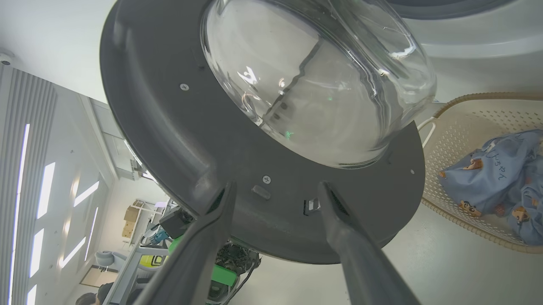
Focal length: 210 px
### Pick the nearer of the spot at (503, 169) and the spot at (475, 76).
spot at (503, 169)

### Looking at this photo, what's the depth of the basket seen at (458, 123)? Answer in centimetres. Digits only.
44.1

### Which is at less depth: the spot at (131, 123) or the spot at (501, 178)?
spot at (131, 123)

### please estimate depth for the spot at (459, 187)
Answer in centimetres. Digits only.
39.4

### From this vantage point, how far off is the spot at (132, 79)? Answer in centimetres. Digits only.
13.6

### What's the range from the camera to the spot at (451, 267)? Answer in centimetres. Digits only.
40.6

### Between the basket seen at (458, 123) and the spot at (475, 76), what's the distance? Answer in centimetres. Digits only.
10.0

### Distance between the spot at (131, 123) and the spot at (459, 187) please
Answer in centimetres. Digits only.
52.7

